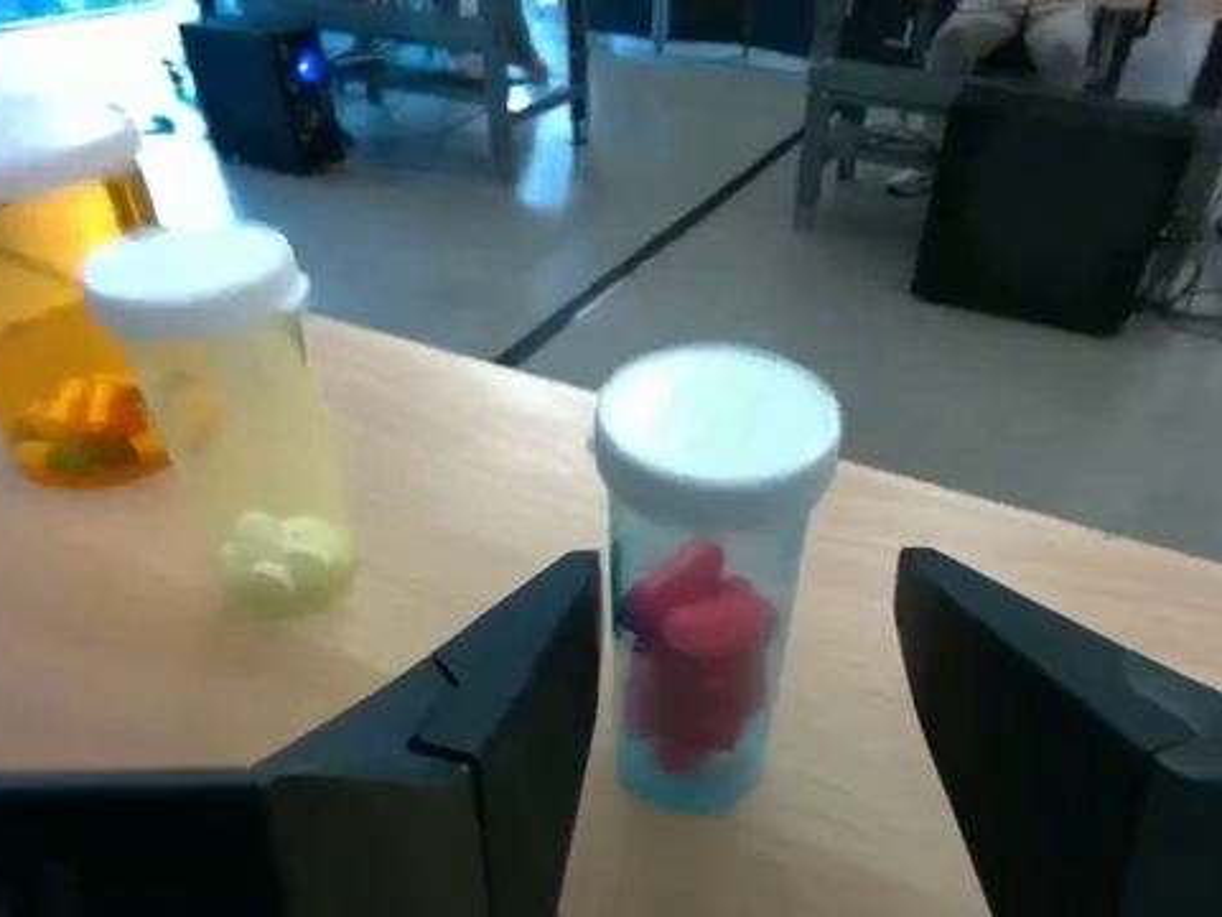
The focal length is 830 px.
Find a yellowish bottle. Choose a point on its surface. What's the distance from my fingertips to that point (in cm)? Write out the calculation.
Where the fingertips would meet: at (771, 597), depth ≈ 10.9 cm
Yellowish bottle: at (199, 291), depth ≈ 11.2 cm
Ahead = object depth - fingertip depth = 11.2 - 10.9 = 0.3 cm
Right of the fingertips ≈ -7.7 cm
Down from the fingertips ≈ -4.1 cm
Total distance = √(ahead² + right² + down²) = √(0.3² + (-7.7)² + (-4.1)²) = 8.7 cm
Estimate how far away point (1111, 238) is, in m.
2.155
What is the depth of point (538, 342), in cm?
223.0
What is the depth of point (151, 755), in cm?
12.3
